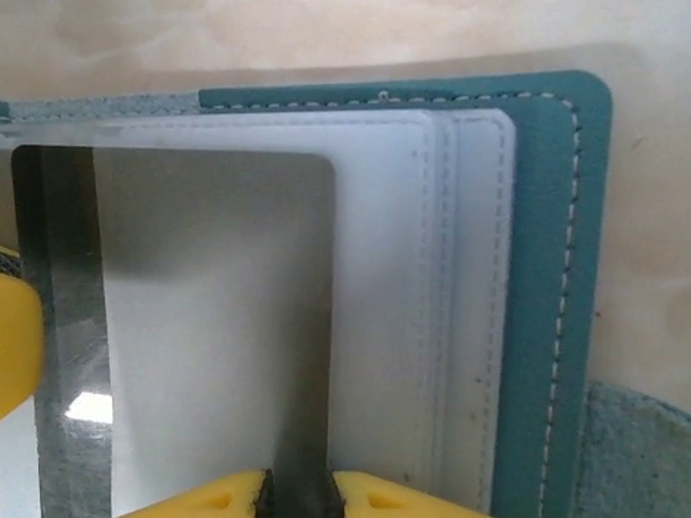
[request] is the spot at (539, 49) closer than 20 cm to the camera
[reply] Yep.
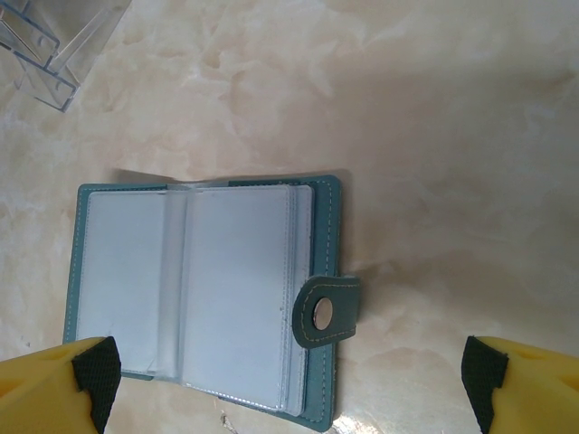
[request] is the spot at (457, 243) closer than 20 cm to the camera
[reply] Yep.
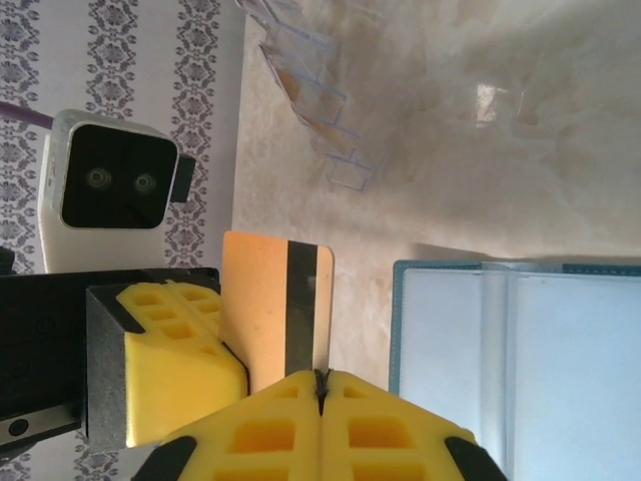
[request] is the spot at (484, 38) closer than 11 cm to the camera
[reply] Nope.
